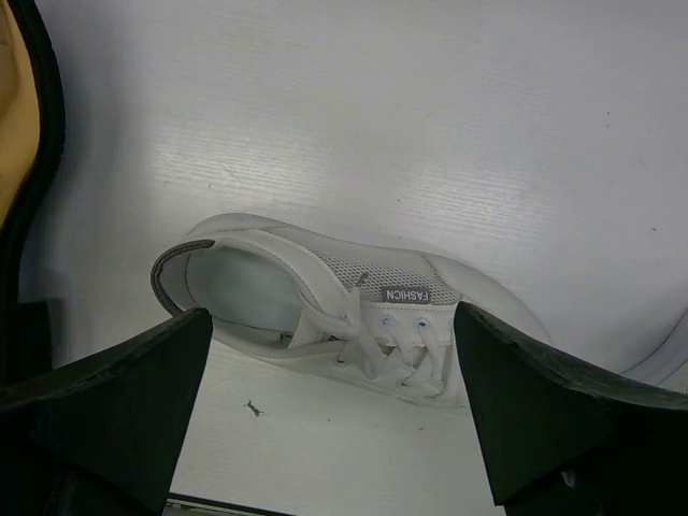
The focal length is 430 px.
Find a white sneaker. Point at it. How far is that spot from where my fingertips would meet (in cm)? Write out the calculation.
Where the fingertips would meet: at (331, 316), depth: about 14.9 cm
White sneaker: at (306, 301), depth: about 20.5 cm
Forward = object depth - fingertip depth = 20.5 - 14.9 = 5.6 cm
Right of the fingertips: about -1.4 cm
Down from the fingertips: about 0.0 cm
Distance = sqrt(forward^2 + right^2 + down^2) = sqrt(5.6^2 + (-1.4)^2 + 0.0^2) = 5.8 cm
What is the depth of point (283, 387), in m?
0.29
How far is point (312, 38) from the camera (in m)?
0.27
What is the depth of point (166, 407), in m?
0.11
